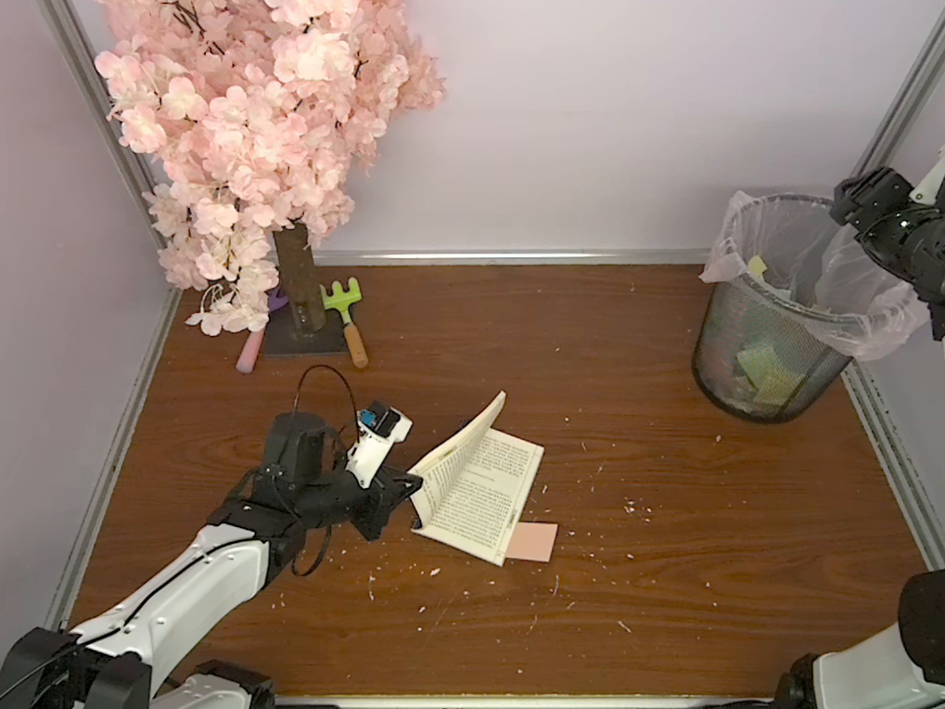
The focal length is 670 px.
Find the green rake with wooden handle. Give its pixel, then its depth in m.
(339, 299), 1.164 m
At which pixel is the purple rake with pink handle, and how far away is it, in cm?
(246, 363), 107.4 cm
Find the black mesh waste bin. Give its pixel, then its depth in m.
(761, 357), 0.943 m
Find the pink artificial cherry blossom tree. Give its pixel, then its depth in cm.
(263, 73), 66.0 cm
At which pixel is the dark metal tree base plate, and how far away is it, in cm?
(282, 339), 112.8 cm
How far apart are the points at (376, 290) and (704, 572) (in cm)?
67.7
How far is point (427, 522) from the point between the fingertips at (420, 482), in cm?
7.1
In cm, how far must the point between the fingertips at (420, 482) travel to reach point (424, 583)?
13.6
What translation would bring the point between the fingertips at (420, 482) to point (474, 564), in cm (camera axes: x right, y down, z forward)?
6.9, 11.5, 3.1
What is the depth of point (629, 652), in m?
0.811
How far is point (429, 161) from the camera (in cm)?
138.8
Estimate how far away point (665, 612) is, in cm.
84.6
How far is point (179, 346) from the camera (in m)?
1.103
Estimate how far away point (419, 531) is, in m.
0.897
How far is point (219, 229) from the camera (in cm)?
72.1
